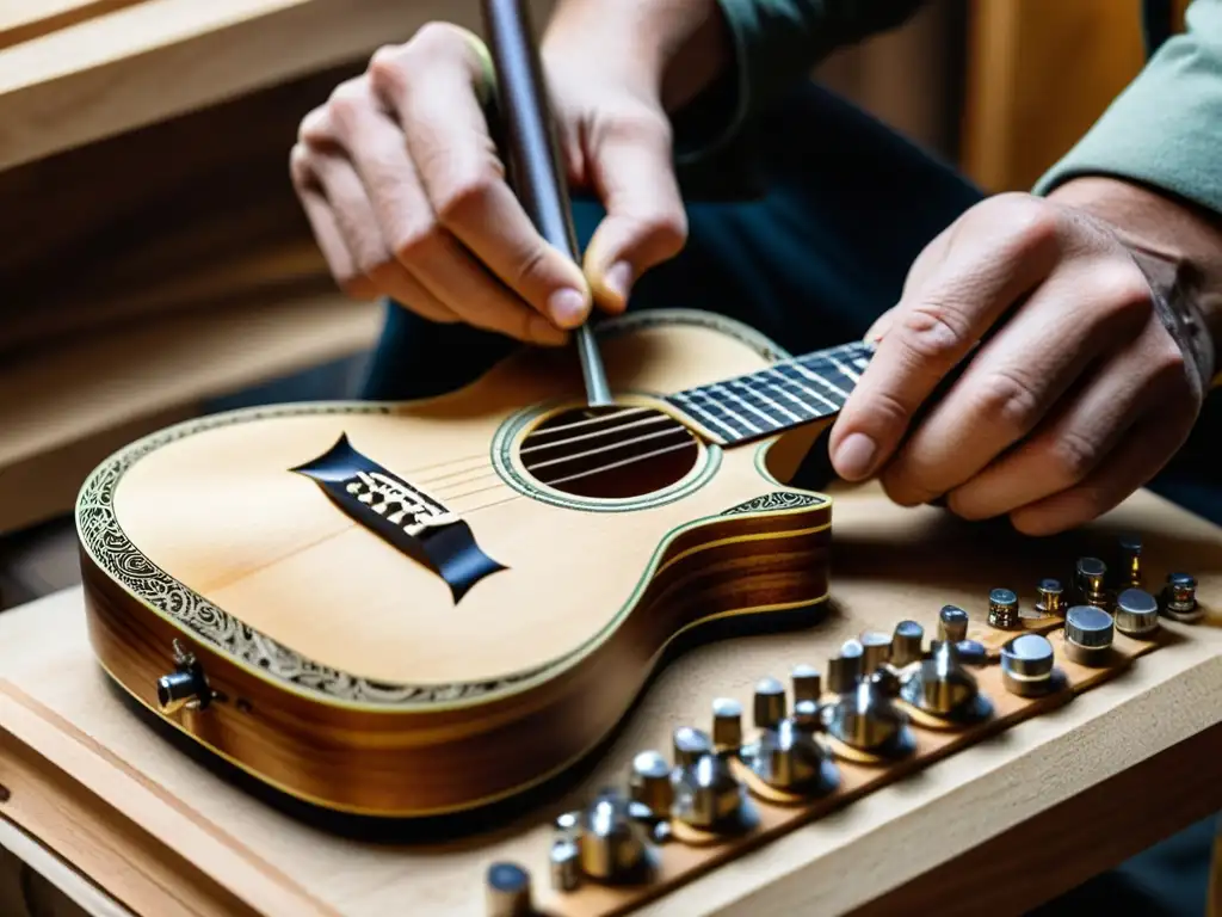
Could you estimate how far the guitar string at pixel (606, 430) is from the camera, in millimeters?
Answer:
709 mm
